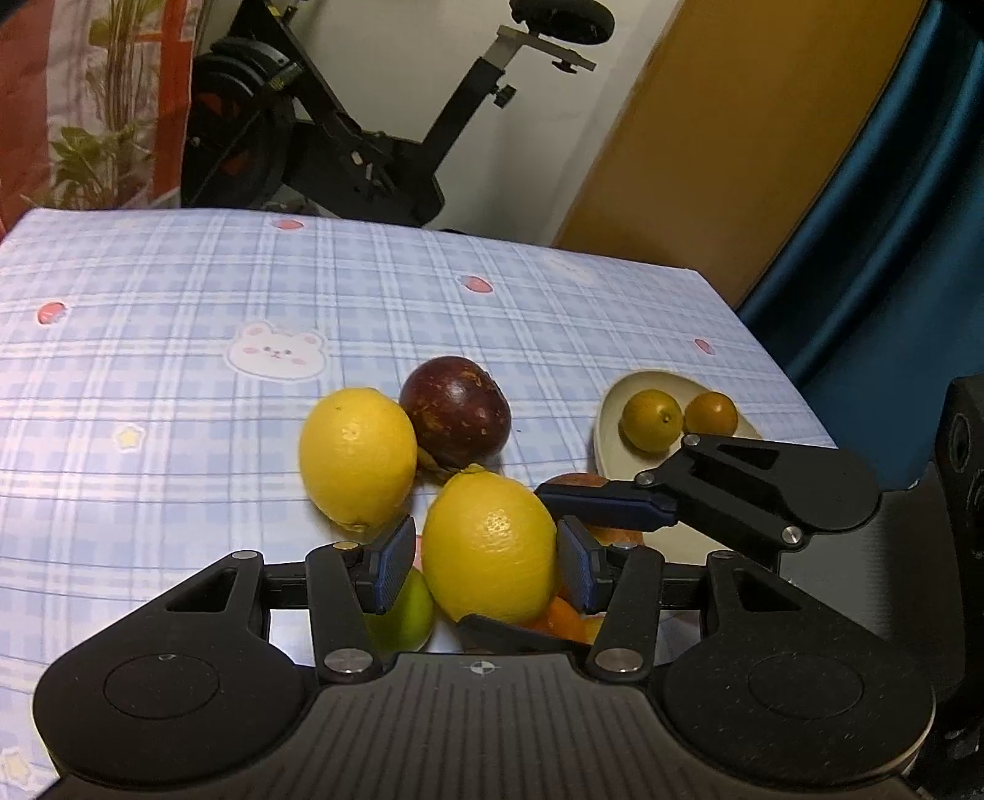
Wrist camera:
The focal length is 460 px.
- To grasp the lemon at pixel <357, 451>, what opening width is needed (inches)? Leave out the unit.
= 2.1
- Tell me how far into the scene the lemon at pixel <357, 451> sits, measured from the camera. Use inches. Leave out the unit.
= 7.0
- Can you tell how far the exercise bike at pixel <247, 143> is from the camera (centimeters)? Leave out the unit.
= 82.3
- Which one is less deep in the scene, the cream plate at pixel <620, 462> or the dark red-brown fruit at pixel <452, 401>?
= dark red-brown fruit
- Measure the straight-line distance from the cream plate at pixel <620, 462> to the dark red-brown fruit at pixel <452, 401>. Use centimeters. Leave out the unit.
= 13.5
